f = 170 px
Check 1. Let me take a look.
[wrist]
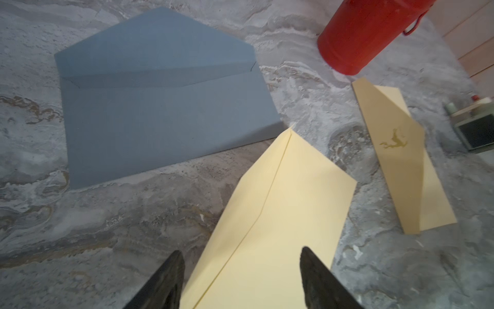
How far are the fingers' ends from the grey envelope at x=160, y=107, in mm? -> 161
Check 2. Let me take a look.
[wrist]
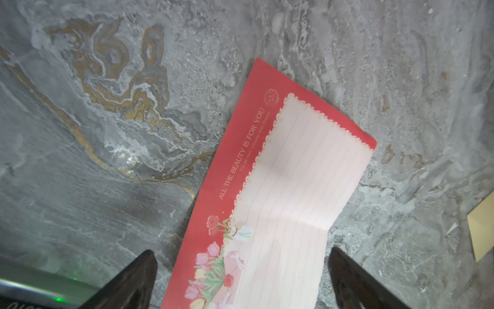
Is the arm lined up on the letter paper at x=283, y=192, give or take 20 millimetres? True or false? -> False
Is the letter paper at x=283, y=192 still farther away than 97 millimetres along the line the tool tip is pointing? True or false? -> False
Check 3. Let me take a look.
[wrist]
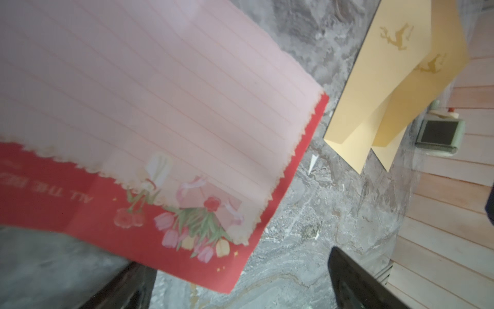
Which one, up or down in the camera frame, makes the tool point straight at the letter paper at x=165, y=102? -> up
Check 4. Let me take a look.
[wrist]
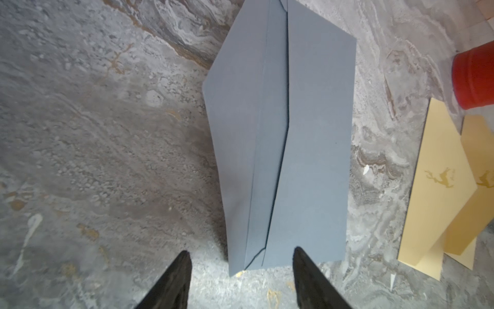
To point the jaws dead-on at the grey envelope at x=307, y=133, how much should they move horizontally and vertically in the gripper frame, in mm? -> right 60, up 35
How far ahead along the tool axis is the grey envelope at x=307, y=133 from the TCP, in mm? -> 89
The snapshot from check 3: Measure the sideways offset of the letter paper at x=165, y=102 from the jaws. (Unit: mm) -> left 37
